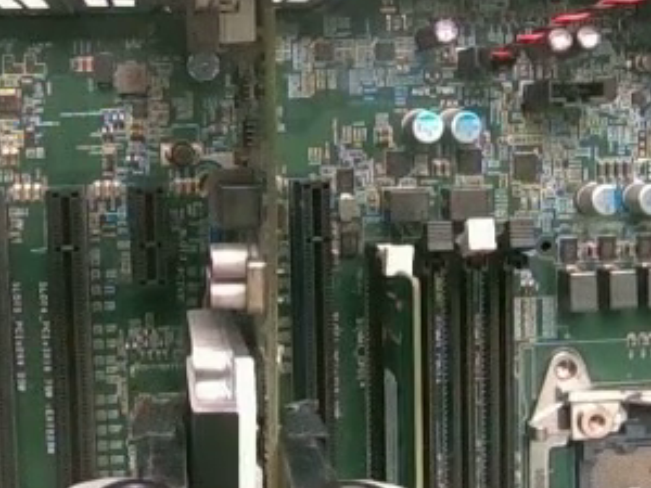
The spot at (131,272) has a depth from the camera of 217 mm.
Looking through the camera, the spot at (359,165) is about 225 mm away.
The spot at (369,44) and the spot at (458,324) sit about 76 mm from each other.
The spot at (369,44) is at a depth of 221 mm.
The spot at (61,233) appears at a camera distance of 209 mm.
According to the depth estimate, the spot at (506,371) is 237 mm from the camera.
